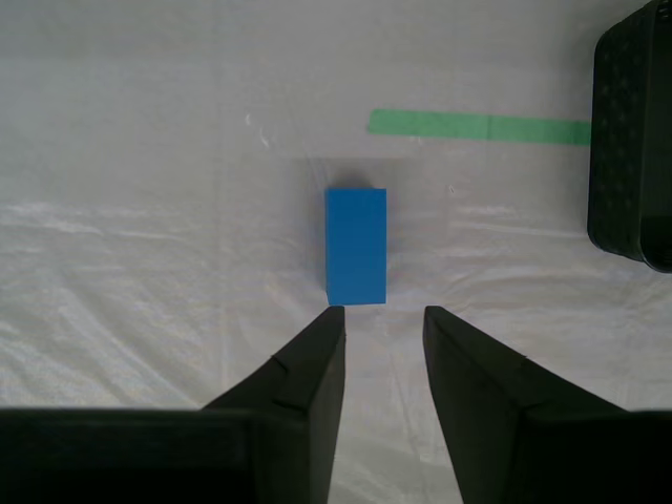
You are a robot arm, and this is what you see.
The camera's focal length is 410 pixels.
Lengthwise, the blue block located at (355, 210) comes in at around 8cm.
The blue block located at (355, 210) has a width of 4cm.
